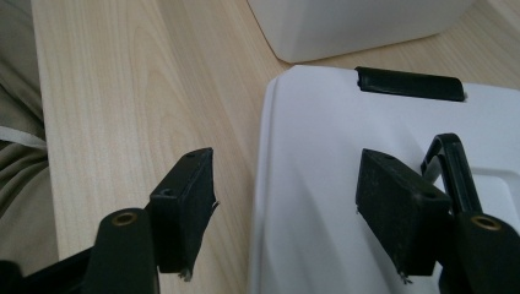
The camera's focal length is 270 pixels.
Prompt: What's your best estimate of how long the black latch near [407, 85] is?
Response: around 2.6 in

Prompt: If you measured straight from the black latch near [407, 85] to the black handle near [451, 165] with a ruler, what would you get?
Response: 3.8 in or so.

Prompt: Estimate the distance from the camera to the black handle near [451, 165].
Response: I'd say 3.3 in.

